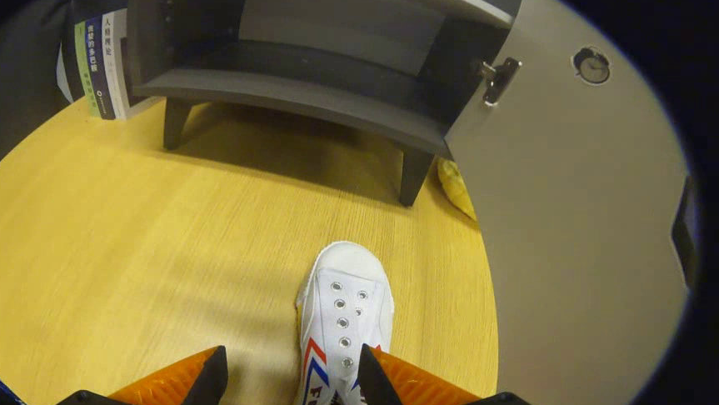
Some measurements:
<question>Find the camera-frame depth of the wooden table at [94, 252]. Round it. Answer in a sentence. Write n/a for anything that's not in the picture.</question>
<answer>The camera is 17 centimetres from the wooden table at [94, 252].</answer>
